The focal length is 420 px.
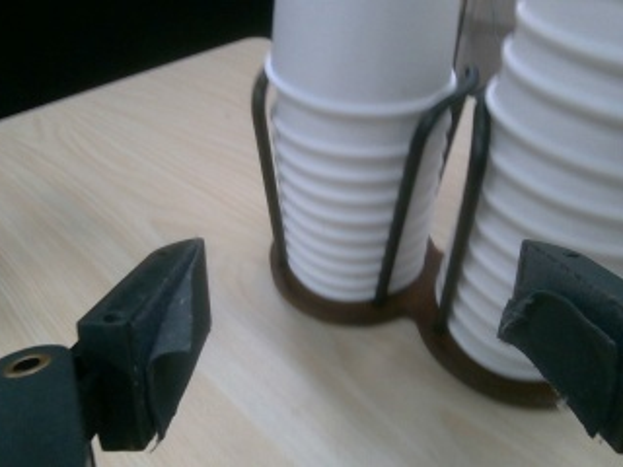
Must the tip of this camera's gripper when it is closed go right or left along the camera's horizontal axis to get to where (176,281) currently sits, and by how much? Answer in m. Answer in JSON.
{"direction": "left", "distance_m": 0.035}

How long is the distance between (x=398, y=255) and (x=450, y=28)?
109 mm

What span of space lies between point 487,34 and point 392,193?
178.3 cm

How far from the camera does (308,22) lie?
0.16m

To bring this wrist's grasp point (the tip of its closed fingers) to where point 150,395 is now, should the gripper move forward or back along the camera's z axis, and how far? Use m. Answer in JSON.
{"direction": "back", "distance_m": 0.046}

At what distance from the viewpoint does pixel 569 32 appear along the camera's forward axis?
0.12 m

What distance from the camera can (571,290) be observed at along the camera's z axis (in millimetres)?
79

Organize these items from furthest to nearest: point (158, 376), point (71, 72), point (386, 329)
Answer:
point (71, 72)
point (386, 329)
point (158, 376)

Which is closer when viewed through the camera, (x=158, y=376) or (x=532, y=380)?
(x=158, y=376)

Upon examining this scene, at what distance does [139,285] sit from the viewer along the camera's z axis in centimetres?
7.1

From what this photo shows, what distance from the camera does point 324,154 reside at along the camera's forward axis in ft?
0.61

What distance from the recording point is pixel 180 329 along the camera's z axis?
0.237ft

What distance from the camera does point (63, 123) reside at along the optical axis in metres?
0.45

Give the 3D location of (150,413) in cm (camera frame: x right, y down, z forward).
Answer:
(-2.5, 2.8, 6.6)

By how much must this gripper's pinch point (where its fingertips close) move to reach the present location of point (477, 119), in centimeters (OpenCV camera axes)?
(5.2, -5.0, 4.7)

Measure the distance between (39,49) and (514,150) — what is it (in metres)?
0.94

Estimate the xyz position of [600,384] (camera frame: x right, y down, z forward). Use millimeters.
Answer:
(50, 26, 71)

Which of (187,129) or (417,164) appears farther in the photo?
(187,129)

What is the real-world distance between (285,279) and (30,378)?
20.7 centimetres

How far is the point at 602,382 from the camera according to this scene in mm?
71

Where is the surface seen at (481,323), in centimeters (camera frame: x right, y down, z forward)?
(8.0, 4.3, 19.7)

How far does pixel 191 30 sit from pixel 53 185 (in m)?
0.79

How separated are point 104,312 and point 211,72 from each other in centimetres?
54.3

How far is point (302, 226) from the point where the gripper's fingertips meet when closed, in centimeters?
11.3

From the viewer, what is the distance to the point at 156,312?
0.07 metres

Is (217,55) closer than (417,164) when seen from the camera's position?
No

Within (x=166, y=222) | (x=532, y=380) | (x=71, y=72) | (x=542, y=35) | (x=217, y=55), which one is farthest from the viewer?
(x=71, y=72)
